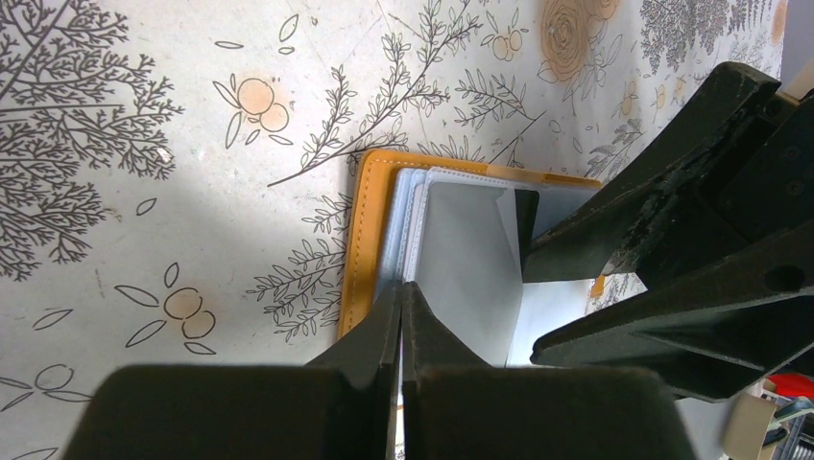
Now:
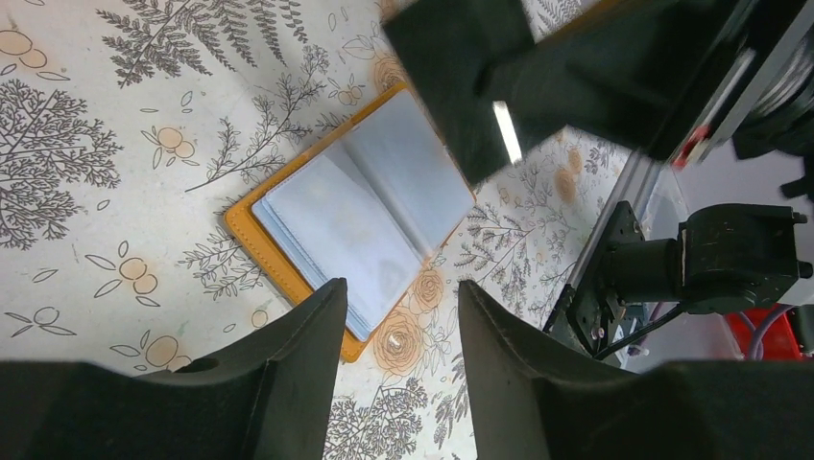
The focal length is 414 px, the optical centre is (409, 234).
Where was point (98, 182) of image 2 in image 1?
[140, 169]
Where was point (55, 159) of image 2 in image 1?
[71, 126]
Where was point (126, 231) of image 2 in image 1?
[177, 248]
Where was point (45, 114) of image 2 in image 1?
[55, 39]
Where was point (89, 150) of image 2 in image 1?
[129, 113]
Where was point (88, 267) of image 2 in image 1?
[119, 304]
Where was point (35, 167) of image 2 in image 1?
[38, 139]
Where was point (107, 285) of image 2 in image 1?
[145, 328]
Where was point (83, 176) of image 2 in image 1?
[116, 158]
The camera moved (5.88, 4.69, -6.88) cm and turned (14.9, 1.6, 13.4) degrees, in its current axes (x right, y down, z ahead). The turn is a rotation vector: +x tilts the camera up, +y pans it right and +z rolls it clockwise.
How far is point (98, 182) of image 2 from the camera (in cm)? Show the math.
Match in image 1: (140, 169)
Lens distortion: small
Corrected for the turn = (140, 169) rotated by (-14.9, -1.6, -13.4) degrees = (124, 344)
Shift in y = 344 - 182 = 162 px
Pixels from centre = 344 - 234 = 110 px
Depth = (focal length * move down - pixels from centre * move ahead) / shift = (414 * 4.69 - 110 * (-6.88)) / 162 = (1941.66 - (-756.8)) / 162 = 2698.46 / 162 = 16.7 cm
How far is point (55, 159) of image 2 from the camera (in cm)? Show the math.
Match in image 1: (71, 126)
Lens distortion: small
Corrected for the turn = (71, 126) rotated by (-14.9, -1.6, -13.4) degrees = (51, 317)
Shift in y = 317 - 159 = 158 px
Pixels from centre = 317 - 234 = 83 px
Depth = (focal length * move down - pixels from centre * move ahead) / shift = (414 * 4.69 - 83 * (-6.88)) / 158 = (1941.66 - (-571.04)) / 158 = 2512.7 / 158 = 15.9 cm
